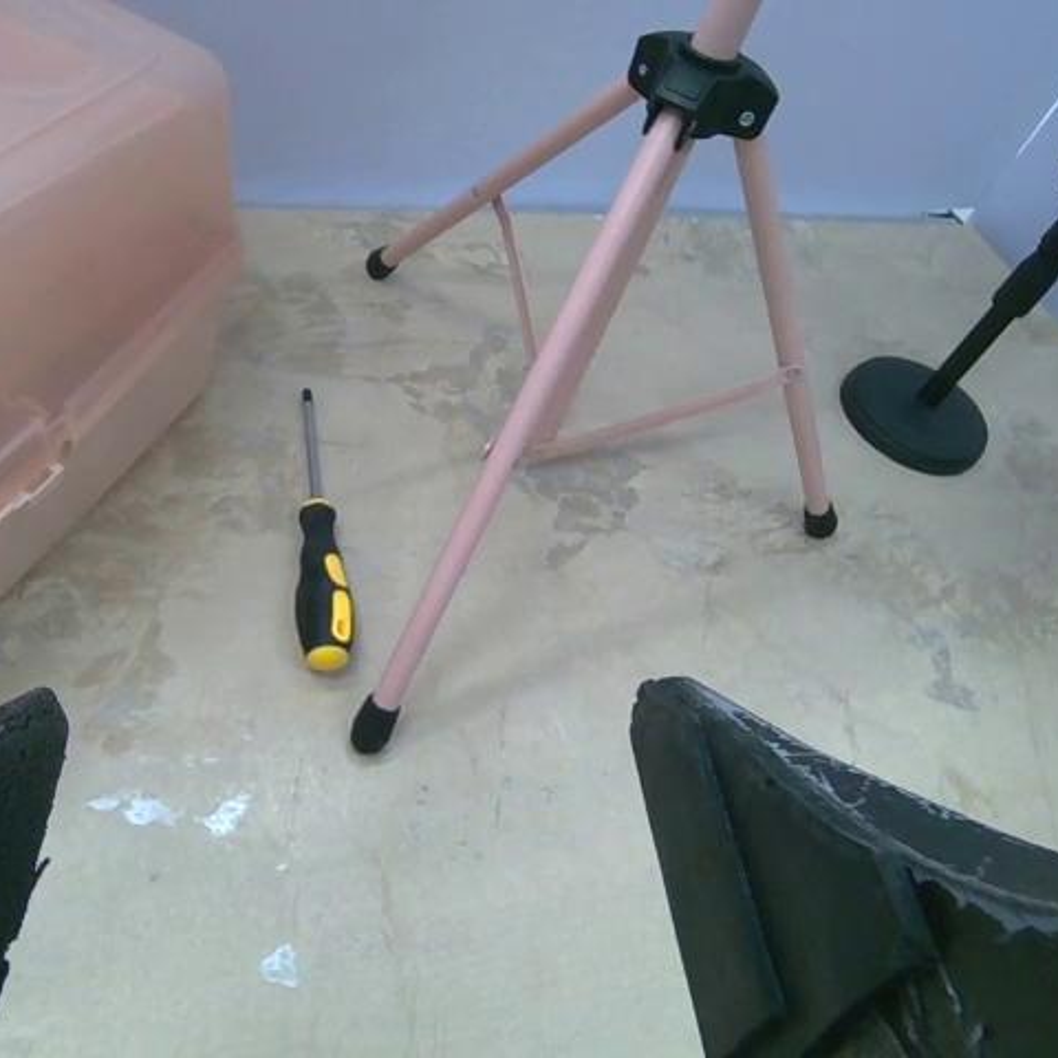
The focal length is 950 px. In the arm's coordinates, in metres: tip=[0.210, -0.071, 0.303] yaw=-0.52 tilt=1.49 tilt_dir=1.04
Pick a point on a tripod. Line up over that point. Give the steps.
Tripod: at (523, 419)
Spot straight below the gripper: (247, 1047)
Error right in the picture ≈ 0.085 m
Error up in the picture ≈ 0.219 m
Picture right, in the arm's axes = (cos(yaw), sin(yaw)) = (cos(-0.52), sin(-0.52)) = (0.868, -0.497)
Picture up, in the arm's axes = (-sin(yaw), cos(yaw)) = (0.497, 0.868)
Move = error right * picture right + error up * picture up = 0.085 * (0.868, -0.497) + 0.219 * (0.497, 0.868) = (0.183, 0.148) m
Target = tip + move = (0.210, -0.071) + (0.183, 0.148) = (0.393, 0.077) m
Distance to move = sqrt(0.183^2 + 0.148^2) = 0.235 m
Lined up before moving (within 0.02 m)? 0.235 >= 0.02, so no
